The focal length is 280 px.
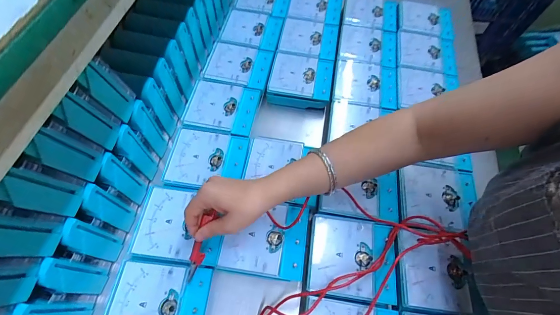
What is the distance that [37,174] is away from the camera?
9.95 inches

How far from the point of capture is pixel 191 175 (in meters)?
0.412

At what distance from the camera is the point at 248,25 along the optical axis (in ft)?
1.873

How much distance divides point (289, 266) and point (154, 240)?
7.14 inches

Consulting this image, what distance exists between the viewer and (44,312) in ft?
0.927

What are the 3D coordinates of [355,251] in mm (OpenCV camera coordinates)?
(100, 124, 366)

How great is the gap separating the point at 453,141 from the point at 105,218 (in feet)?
1.370

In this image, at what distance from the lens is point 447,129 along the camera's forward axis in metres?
0.287

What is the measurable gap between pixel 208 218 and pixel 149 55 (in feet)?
0.884

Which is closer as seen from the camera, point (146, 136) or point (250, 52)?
point (146, 136)

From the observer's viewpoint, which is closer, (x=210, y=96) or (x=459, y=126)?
(x=459, y=126)

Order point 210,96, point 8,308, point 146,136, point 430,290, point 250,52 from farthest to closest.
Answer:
1. point 250,52
2. point 210,96
3. point 146,136
4. point 430,290
5. point 8,308

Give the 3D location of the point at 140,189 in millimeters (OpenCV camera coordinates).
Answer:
(-209, 49, 416)

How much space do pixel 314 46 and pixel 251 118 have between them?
0.205m

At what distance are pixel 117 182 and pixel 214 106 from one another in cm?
19.0

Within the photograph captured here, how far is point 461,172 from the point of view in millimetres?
424

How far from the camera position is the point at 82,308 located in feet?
1.105

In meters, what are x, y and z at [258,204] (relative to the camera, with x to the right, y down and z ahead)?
(-0.024, 0.053, 0.312)

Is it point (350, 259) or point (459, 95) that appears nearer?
point (459, 95)

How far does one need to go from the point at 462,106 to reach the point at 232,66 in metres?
0.378

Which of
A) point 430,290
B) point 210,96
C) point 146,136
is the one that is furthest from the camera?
point 210,96

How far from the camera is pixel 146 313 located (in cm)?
32.9

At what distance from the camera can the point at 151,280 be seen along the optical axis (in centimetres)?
34.5
